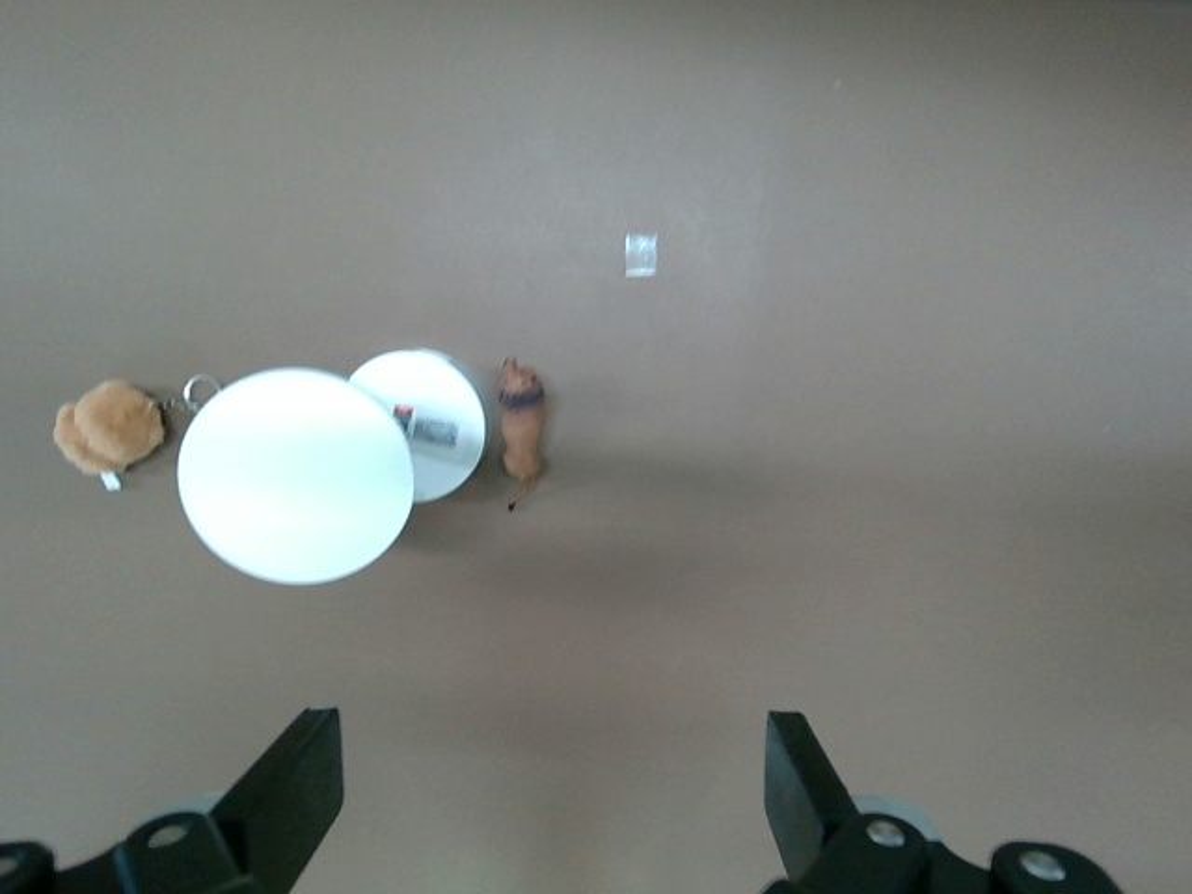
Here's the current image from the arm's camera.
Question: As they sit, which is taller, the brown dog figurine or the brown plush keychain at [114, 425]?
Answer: brown dog figurine

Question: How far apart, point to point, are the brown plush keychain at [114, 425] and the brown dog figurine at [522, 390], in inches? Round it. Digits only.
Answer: 13

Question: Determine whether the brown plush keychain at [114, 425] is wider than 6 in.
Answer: no

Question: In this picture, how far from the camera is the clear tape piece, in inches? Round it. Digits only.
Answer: 22

